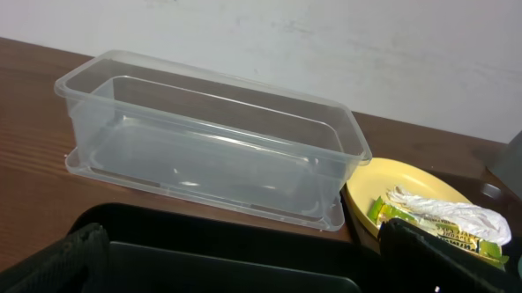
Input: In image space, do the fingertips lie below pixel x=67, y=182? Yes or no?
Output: yes
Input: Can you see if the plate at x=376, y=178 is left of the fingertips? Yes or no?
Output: no
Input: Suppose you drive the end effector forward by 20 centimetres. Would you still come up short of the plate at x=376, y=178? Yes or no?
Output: yes
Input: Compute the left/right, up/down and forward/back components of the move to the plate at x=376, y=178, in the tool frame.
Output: right by 19.8 centimetres, down by 16.9 centimetres and forward by 27.9 centimetres
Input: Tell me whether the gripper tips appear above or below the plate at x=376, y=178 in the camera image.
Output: below
